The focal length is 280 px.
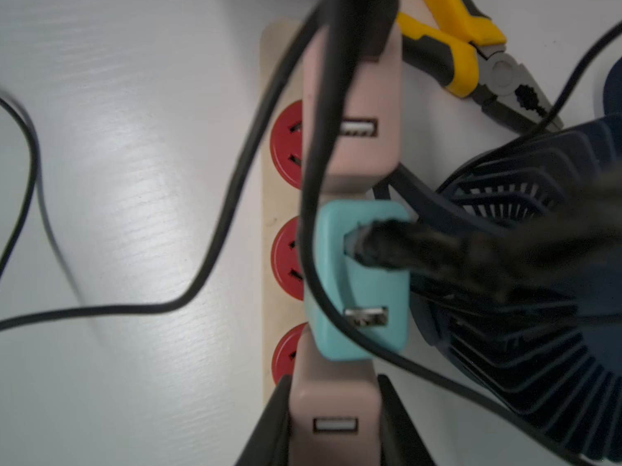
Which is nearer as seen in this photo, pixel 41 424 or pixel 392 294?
pixel 392 294

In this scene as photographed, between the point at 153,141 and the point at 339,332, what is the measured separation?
0.126m

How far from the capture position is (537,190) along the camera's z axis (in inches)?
3.78

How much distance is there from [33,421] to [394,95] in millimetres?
211

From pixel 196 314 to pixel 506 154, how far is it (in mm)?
163

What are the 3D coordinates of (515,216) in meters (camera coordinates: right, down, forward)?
(0.079, -0.006, 0.100)

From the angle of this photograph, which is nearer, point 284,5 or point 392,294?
point 392,294

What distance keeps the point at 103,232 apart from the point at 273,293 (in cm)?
8.9

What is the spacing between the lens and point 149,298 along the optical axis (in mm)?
146

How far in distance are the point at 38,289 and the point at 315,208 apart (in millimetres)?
152

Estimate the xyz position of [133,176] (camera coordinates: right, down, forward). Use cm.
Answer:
(-8.5, -2.5, 14.1)

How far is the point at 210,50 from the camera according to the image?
5.42 inches

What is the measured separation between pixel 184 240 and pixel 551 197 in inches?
6.22

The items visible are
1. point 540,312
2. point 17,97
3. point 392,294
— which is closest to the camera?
point 392,294

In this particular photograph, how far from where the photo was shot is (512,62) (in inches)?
5.09

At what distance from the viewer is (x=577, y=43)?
145 mm

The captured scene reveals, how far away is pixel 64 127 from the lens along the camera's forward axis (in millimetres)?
138

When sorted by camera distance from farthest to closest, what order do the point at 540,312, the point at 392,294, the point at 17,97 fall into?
the point at 17,97
the point at 540,312
the point at 392,294

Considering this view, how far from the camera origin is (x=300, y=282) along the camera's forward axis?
0.390 feet

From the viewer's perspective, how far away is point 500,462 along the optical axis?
0.536 ft

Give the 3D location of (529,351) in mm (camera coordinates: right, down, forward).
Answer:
(79, 40, 94)

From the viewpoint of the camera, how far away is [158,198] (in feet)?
0.466

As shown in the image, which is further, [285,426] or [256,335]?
[256,335]
